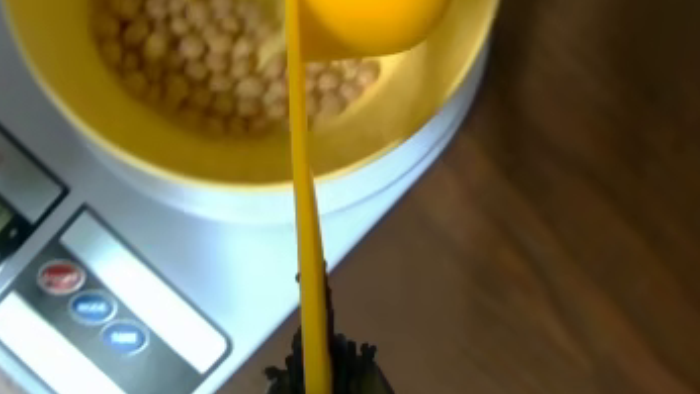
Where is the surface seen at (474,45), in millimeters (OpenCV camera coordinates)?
(29, -36, 156)

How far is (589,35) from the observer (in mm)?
248

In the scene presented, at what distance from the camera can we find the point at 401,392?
0.243 m

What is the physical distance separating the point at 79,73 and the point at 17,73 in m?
0.054

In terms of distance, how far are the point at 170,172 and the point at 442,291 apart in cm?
12.8

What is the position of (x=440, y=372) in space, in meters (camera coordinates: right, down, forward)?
(0.033, 0.064, 0.245)

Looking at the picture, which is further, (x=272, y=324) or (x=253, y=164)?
(x=272, y=324)

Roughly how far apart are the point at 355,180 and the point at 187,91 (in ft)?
0.186

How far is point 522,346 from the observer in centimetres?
24.8

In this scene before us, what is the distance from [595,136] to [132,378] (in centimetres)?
18.6

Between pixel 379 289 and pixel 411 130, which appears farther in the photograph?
pixel 379 289

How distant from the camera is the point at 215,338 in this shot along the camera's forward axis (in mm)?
213

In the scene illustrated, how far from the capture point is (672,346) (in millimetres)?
256

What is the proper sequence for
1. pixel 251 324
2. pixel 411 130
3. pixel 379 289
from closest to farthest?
pixel 411 130 → pixel 251 324 → pixel 379 289

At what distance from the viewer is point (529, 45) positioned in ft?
0.805

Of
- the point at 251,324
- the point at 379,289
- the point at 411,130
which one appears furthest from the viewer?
the point at 379,289

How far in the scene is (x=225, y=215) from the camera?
20.0cm

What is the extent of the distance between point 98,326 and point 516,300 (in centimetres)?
14.9

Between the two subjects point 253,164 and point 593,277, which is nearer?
point 253,164

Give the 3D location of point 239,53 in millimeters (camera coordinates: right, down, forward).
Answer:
(-32, -42, 189)

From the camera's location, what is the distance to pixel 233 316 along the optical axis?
21.2 cm

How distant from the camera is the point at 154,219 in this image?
0.207 m

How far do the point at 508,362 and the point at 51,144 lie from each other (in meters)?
0.178
